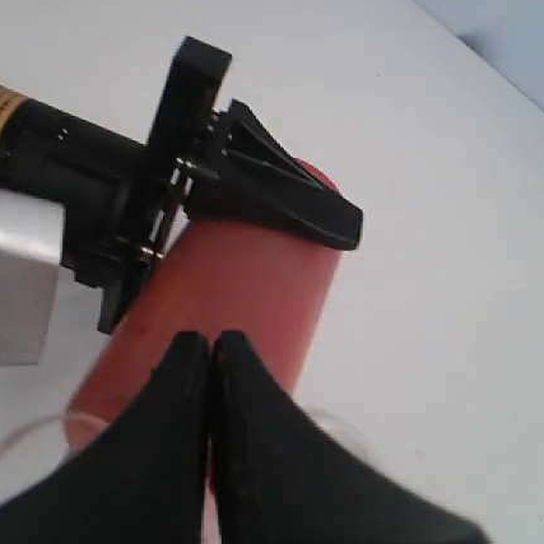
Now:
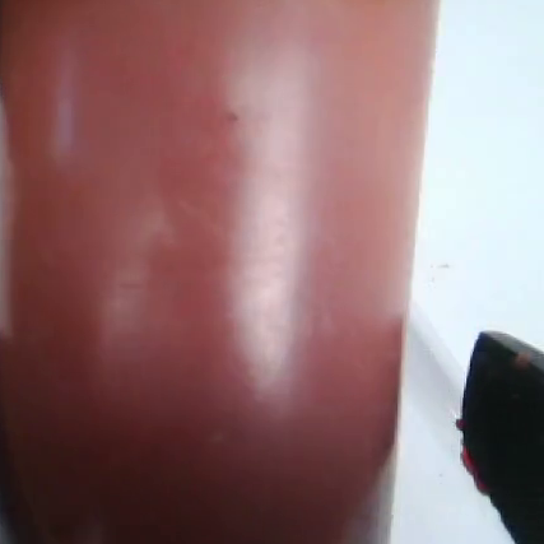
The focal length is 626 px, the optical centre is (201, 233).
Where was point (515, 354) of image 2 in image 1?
on the gripper
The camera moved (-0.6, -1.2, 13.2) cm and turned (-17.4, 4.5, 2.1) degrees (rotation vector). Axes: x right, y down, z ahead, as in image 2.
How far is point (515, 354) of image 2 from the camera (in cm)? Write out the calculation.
In image 1: it moves with the camera, so can't triangulate
Depth ≈ 10.6 cm
